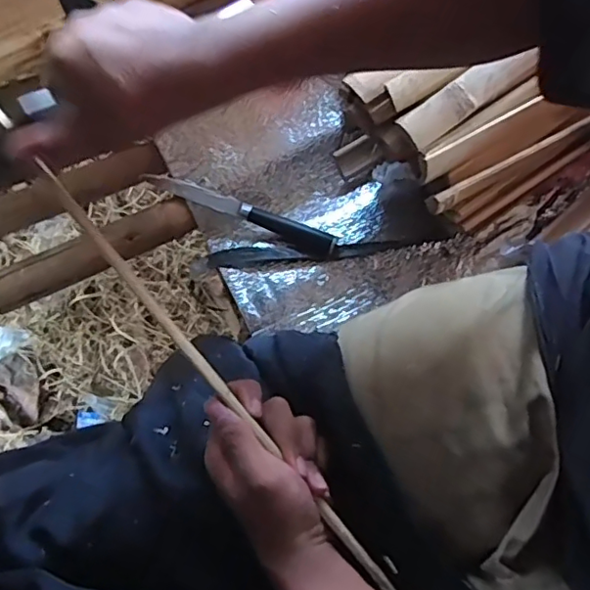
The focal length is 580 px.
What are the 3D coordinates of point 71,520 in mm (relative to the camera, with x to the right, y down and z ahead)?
(-187, 188, 490)

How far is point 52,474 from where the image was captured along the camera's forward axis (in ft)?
1.835

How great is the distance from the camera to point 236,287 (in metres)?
0.604

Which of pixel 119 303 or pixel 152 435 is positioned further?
pixel 119 303

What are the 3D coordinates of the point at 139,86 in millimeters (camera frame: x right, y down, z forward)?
(-96, -129, 352)

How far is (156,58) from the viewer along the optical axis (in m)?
0.349

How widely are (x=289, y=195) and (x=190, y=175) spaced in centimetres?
11.2

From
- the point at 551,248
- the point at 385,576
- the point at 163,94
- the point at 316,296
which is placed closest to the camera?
the point at 163,94

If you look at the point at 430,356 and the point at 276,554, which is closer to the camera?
the point at 276,554

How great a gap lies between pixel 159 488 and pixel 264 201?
1.058 ft

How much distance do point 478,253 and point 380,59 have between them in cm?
30.2

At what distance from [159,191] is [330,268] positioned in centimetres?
20.4

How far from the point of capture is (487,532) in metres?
0.397

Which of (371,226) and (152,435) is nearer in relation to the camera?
(152,435)

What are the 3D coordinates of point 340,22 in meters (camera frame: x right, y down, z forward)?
(0.027, -0.168, 0.351)

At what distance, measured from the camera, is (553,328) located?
41.7 centimetres

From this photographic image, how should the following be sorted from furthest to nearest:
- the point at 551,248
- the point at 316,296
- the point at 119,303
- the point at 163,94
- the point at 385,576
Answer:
the point at 119,303, the point at 316,296, the point at 551,248, the point at 385,576, the point at 163,94

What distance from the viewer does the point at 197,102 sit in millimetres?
362

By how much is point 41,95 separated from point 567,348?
1.305 ft

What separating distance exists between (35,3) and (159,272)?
60.2cm

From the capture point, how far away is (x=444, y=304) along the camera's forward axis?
0.473 metres

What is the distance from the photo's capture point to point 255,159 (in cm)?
64.0

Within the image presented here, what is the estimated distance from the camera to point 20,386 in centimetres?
105.4
